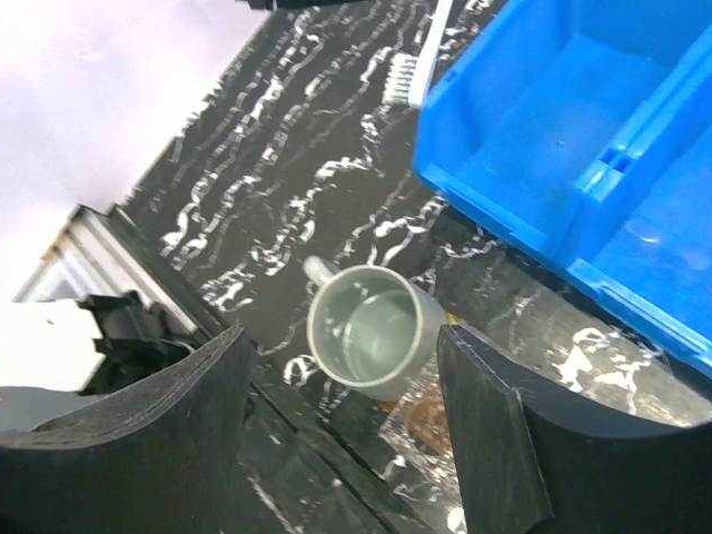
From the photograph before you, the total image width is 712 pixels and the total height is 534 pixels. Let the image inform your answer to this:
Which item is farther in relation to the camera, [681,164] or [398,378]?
[681,164]

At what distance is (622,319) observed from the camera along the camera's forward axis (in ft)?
1.217

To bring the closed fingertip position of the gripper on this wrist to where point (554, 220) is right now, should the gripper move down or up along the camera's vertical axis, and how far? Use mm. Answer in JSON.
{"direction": "up", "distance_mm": 61}

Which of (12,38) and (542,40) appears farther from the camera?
(12,38)

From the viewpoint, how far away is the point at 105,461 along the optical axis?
0.197 feet

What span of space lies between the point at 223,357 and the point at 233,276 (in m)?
0.455

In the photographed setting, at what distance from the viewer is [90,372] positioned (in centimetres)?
39.5

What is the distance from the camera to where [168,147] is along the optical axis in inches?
26.26

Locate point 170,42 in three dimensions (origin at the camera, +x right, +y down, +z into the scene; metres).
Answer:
(-0.252, -0.304, 0.651)

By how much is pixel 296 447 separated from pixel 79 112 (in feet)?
1.650

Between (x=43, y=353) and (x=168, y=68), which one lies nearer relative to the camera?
(x=43, y=353)

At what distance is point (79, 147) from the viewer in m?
0.641

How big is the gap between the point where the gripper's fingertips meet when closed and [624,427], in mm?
96

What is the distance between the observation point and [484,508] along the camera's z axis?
101 millimetres

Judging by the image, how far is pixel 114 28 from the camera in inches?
23.27

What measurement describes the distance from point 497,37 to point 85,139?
1.763ft

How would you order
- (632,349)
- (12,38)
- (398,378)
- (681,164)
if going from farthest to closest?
(12,38)
(681,164)
(632,349)
(398,378)

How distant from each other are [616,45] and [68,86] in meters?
0.620

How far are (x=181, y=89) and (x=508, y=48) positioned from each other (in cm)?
47.0

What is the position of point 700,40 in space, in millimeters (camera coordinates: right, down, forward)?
(234, -154, 329)

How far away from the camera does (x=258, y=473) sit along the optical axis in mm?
470

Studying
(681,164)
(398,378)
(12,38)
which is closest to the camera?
(398,378)

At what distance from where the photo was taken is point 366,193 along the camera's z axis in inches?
20.64

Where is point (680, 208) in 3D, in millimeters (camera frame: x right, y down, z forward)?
(272, -49, 404)

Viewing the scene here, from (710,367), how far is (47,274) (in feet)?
2.526

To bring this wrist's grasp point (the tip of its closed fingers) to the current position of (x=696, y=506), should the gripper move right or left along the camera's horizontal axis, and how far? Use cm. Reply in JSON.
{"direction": "right", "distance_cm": 4.1}

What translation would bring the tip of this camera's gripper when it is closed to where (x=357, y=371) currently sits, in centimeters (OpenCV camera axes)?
(1.1, 6.9, 25.9)
